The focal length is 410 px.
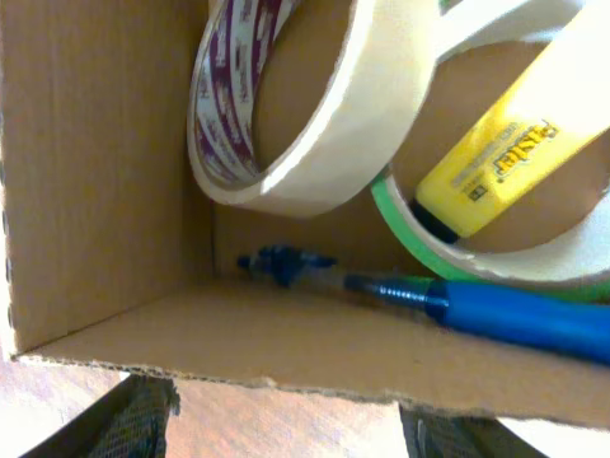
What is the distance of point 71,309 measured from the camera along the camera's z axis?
99 millimetres

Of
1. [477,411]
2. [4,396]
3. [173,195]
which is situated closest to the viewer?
[477,411]

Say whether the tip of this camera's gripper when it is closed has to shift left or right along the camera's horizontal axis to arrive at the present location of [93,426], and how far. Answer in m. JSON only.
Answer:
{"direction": "left", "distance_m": 0.028}

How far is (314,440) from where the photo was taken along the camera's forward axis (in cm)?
18.0

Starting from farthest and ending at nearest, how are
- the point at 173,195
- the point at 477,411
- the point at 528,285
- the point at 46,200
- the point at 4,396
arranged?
the point at 4,396, the point at 173,195, the point at 528,285, the point at 46,200, the point at 477,411

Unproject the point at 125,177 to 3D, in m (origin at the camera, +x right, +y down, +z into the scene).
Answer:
(-0.053, -0.015, 0.119)

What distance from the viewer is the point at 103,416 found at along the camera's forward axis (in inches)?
2.52

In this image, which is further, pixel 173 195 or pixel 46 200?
pixel 173 195

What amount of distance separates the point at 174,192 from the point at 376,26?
0.301 ft

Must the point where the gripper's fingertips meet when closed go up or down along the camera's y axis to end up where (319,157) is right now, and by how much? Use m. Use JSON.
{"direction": "up", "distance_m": 0.052}

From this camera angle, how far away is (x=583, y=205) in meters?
0.146

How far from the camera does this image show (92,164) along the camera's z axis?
106 millimetres

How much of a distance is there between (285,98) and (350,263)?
72 millimetres

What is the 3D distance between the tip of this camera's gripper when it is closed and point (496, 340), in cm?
5.2

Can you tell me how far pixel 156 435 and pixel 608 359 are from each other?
0.097m

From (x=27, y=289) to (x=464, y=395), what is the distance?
0.296 ft

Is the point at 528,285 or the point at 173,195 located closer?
the point at 528,285

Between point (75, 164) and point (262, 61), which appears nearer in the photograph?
point (75, 164)

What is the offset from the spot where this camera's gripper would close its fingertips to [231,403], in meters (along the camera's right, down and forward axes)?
(-0.029, 0.045, 0.092)

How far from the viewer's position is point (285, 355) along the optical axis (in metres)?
0.084

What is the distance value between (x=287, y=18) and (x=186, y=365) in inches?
5.57

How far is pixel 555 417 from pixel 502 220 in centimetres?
9.9

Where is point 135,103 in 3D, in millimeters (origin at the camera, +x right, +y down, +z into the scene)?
(-52, -38, 123)

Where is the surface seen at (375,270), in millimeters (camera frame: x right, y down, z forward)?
(28, 16, 166)

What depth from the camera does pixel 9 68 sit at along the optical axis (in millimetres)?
81

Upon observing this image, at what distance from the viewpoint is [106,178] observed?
0.111 metres

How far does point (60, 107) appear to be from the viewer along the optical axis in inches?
3.72
